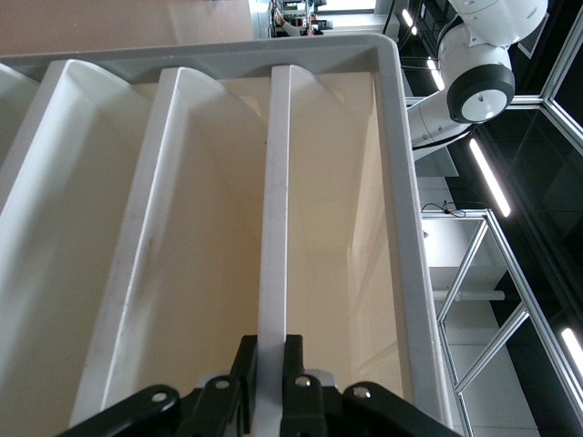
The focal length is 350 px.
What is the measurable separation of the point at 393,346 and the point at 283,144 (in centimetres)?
12.6

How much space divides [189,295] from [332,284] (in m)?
0.277

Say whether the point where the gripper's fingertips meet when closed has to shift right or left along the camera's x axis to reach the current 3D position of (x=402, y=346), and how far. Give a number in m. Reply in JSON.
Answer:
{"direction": "right", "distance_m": 0.053}

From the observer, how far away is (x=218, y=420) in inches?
3.64

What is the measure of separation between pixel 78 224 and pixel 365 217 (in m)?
0.237

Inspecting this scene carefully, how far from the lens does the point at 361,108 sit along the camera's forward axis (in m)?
0.240

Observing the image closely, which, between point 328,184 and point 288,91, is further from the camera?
point 328,184

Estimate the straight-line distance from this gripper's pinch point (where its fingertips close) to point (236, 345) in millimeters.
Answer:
170

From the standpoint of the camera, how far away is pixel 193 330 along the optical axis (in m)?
0.235

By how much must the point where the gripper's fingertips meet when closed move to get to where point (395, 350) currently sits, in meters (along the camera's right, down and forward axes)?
(0.063, 0.005, 0.020)

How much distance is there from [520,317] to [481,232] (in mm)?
541

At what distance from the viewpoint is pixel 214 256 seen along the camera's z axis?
27.8cm

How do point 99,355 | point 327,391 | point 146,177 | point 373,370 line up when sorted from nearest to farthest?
point 327,391 → point 99,355 → point 146,177 → point 373,370

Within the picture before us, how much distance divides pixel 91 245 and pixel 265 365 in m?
0.151

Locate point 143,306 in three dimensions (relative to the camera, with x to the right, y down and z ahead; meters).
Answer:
(-0.074, 0.041, 0.171)

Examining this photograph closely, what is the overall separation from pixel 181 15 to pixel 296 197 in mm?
485

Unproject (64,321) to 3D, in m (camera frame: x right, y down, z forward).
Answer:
(-0.132, 0.057, 0.201)

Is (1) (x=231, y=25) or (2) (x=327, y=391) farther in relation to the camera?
(1) (x=231, y=25)

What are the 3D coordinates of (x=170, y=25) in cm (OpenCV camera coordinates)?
(-20.3, -32.3, 57.5)

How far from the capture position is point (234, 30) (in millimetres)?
1016

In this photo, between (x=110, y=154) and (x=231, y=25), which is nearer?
(x=110, y=154)

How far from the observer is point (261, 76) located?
22.5 cm

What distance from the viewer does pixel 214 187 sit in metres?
0.278

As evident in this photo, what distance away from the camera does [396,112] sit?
7.36 inches

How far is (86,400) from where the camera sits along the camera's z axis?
0.453 ft

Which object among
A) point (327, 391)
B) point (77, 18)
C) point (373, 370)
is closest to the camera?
point (327, 391)

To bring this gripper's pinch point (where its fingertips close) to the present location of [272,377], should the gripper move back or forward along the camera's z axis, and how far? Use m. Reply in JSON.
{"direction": "back", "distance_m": 0.022}
